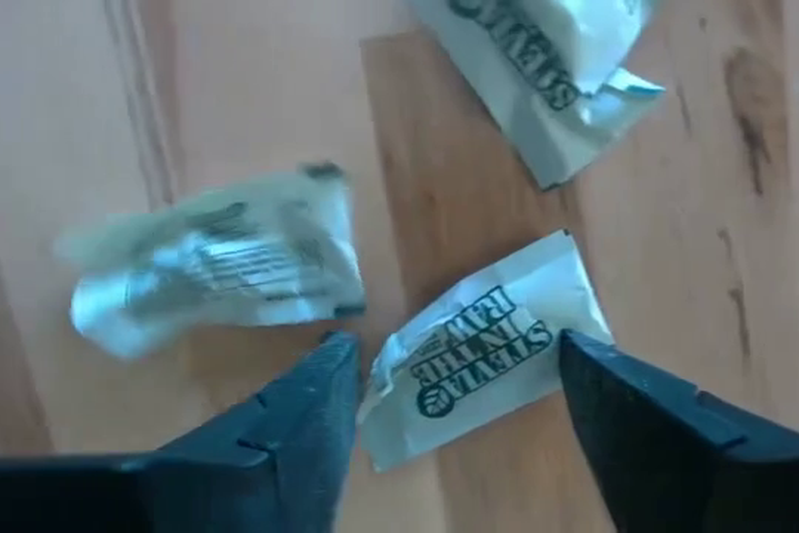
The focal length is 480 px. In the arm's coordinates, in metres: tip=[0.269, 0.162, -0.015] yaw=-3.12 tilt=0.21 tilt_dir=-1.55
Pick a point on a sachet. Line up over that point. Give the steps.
Sachet: at (477, 356)
Going straight down, the gripper lands at: (469, 350)
Gap right in the image: about 0.001 m
Gap up in the image: about 0.002 m
Image right, in the arm's axes = (cos(yaw), sin(yaw)) = (cos(-3.12), sin(-3.12)) = (-1.000, -0.022)
Image up, in the arm's axes = (-sin(yaw), cos(yaw)) = (0.022, -1.000)
Move = gap right * image right + gap up * image up = 0.001 * (-1.000, -0.022) + 0.002 * (0.022, -1.000) = (-0.001, -0.002) m
Target = tip + move = (0.269, 0.162) + (-0.001, -0.002) = (0.268, 0.160) m
Length of the move = sqrt((-0.001)^2 + (-0.002)^2) = 0.002 m
Lined up to begin with (within 0.02 m)? 0.002 < 0.02, so yes
